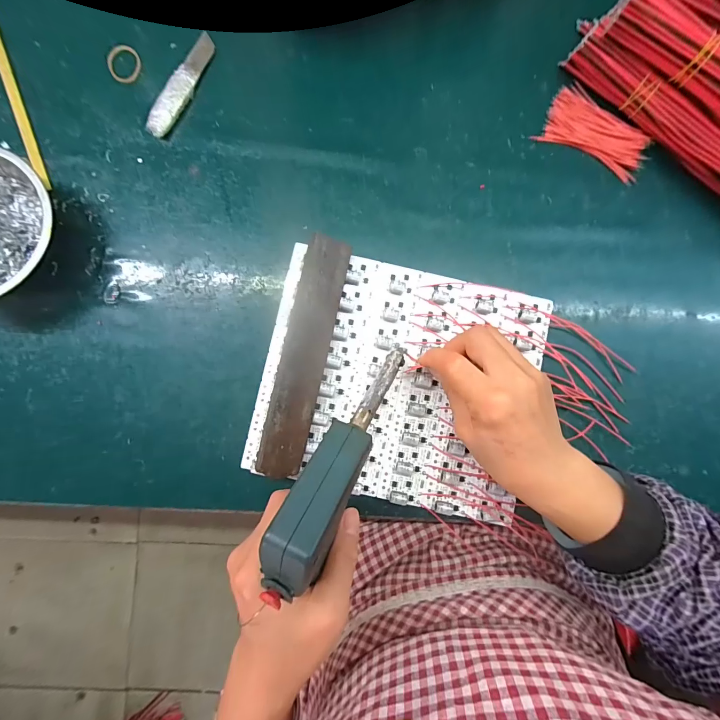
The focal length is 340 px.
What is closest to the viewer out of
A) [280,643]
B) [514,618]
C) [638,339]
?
[280,643]

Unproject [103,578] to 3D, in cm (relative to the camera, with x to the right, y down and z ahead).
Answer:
(-74.8, 63.8, 99.4)

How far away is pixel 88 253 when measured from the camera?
0.296 meters

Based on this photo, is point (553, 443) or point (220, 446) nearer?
point (553, 443)

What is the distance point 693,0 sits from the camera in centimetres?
27.0

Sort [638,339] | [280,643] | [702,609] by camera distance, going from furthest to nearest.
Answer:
[638,339] > [702,609] > [280,643]

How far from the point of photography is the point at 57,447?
0.961 ft

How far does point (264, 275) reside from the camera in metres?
0.303

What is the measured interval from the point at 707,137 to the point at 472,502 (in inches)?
15.14

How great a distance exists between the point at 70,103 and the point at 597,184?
49.0cm

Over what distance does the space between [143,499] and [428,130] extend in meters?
0.414

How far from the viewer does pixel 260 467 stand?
26.6 cm

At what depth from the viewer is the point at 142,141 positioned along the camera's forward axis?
30.5cm

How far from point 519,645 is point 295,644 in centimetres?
13.9

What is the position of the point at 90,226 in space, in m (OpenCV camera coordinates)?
(-0.236, -0.117, 0.298)

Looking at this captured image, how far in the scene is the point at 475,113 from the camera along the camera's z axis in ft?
1.067

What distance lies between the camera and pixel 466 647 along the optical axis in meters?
0.219

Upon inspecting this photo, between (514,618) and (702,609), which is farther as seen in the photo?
(514,618)

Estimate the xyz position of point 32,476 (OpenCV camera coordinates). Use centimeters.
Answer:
(-28.2, 10.0, 29.4)

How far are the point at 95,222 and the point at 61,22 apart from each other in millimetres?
187

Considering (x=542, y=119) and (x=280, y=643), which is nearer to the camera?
(x=280, y=643)

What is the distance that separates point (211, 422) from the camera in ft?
0.967

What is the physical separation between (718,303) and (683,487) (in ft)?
0.574
